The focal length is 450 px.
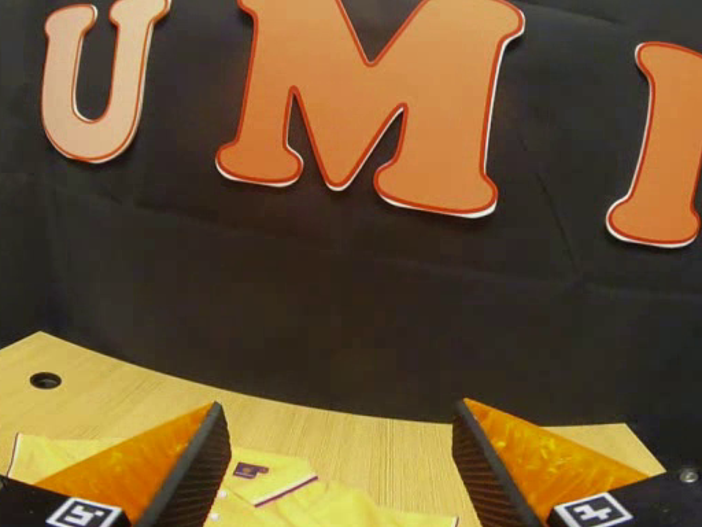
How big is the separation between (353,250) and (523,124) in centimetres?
27.9

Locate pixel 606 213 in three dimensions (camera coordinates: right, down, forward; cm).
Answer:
(33.0, -6.4, 49.7)

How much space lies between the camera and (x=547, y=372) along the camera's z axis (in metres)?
0.595

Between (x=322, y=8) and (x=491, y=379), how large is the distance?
0.619m

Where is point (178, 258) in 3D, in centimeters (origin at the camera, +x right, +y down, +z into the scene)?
(-25.0, -0.4, 60.8)

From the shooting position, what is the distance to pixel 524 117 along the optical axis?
47.2 centimetres

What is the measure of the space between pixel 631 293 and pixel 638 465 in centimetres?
29.9

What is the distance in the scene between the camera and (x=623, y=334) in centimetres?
55.6

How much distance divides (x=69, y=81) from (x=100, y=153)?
0.154 metres

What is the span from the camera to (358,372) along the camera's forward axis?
24.93 inches

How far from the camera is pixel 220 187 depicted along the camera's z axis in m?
0.562

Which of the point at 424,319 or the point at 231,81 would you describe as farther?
the point at 424,319

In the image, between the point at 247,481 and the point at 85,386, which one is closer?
the point at 247,481

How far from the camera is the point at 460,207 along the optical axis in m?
0.524

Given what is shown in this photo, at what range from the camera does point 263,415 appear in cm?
61.8

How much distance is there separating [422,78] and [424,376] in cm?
45.9

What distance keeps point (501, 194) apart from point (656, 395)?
0.495 m

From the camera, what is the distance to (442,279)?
0.564m

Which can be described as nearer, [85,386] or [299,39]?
[299,39]

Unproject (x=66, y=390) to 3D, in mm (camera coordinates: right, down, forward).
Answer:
(-424, 232, 544)

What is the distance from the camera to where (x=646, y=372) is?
57.4 centimetres
